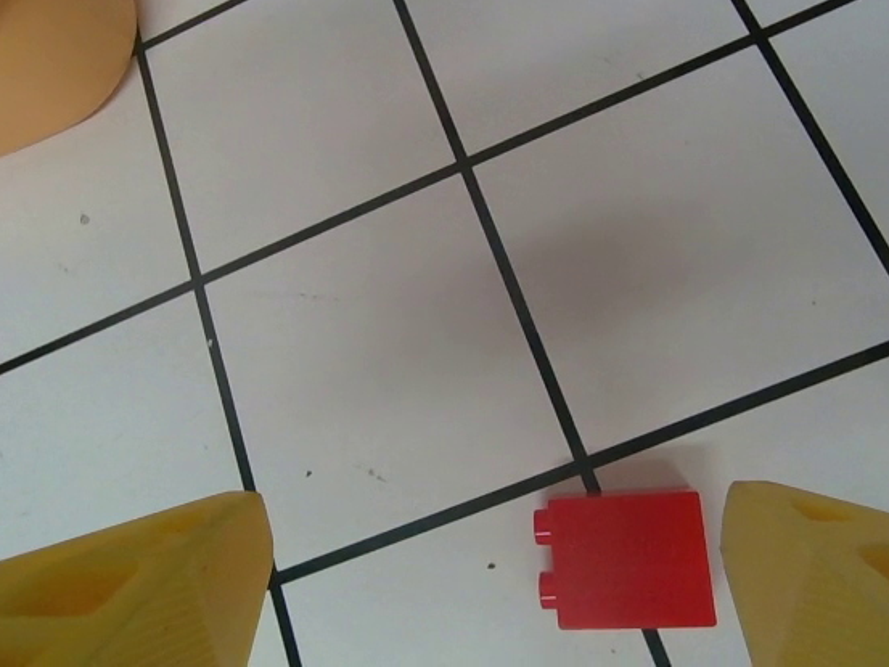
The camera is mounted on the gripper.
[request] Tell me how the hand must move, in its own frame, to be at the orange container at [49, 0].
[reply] 13.5 cm left, then 6.5 cm up, then 14.5 cm forward
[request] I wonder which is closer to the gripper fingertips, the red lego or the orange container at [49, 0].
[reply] The red lego
